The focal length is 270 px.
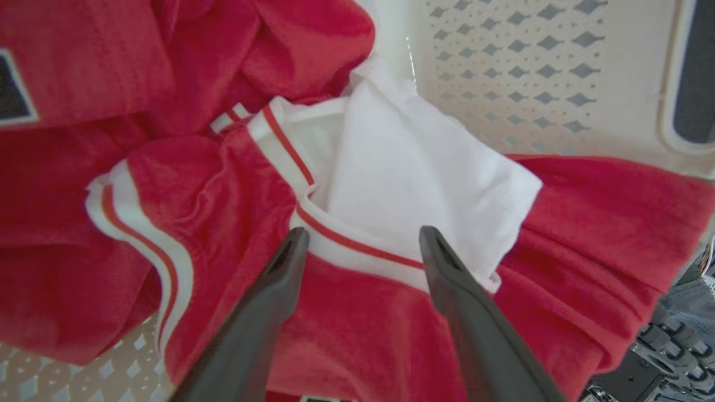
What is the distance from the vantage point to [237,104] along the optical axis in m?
0.12

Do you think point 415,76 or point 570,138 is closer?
point 570,138

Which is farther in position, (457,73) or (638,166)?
(457,73)

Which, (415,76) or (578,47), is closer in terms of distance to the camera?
(578,47)

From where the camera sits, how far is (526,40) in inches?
4.55

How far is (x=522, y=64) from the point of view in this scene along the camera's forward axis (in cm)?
12.2

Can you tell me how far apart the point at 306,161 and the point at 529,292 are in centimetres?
11.0

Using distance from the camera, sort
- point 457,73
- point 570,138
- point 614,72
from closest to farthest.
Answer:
point 614,72 < point 570,138 < point 457,73

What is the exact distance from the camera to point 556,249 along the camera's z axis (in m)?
0.11

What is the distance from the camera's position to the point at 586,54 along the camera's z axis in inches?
4.01

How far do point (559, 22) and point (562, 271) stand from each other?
10.1cm

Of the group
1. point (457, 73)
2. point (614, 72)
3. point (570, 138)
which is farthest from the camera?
point (457, 73)

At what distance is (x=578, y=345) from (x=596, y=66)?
0.360ft

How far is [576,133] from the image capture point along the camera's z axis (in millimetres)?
118

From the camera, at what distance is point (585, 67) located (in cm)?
10.4

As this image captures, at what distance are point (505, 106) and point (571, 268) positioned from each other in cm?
8.4

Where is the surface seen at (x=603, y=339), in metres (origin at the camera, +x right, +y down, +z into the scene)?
(0.092, 0.047, 0.098)

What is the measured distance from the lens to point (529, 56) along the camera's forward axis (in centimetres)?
11.8

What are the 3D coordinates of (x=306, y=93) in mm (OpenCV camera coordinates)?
(-24, -56, 125)

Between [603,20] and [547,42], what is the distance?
2.0cm

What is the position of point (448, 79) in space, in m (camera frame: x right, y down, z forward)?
(0.052, -0.077, 0.153)

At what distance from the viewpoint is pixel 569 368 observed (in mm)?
100

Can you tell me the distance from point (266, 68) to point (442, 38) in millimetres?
94
